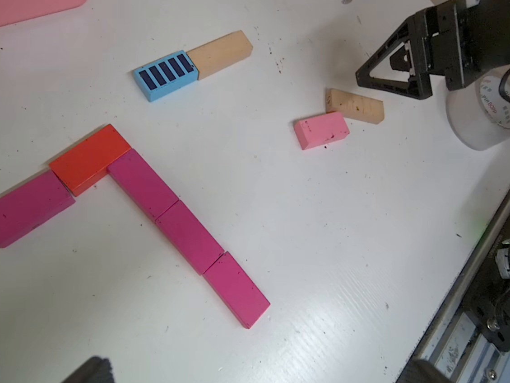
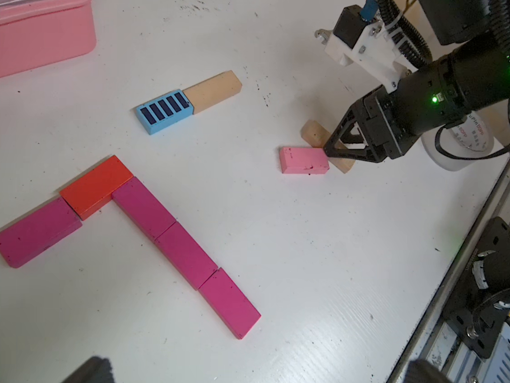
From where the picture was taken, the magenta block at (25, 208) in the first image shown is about 23 cm away.
